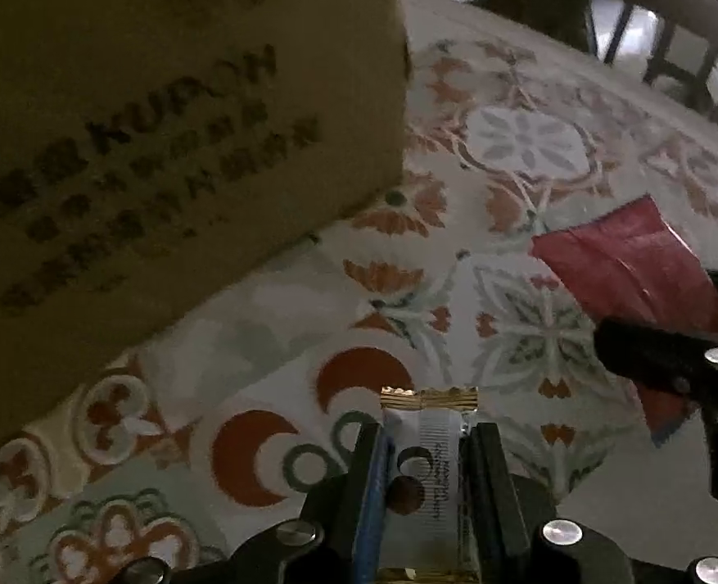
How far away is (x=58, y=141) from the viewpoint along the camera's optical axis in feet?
0.392

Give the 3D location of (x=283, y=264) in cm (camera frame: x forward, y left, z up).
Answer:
(21.1, 3.2, 1.1)

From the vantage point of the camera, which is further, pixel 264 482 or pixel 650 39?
pixel 650 39

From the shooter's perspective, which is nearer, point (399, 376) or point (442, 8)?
point (399, 376)

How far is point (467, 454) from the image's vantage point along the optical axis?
0.358 feet

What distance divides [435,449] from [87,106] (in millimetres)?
130

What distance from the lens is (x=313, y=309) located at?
195 mm

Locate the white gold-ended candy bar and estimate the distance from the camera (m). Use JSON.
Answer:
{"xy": [430, 484], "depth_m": 0.109}

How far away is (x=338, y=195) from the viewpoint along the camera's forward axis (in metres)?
0.214

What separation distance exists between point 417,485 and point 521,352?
82mm

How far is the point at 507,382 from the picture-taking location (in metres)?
0.167

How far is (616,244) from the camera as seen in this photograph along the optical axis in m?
0.153

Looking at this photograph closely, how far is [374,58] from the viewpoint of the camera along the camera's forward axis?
6.93 inches

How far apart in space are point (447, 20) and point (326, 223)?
28.2 centimetres

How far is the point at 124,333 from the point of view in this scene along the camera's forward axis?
0.179 metres

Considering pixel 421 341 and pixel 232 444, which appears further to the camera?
pixel 421 341

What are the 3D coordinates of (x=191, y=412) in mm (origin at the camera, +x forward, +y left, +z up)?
(170, 61, -42)

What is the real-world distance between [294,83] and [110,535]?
0.164 m
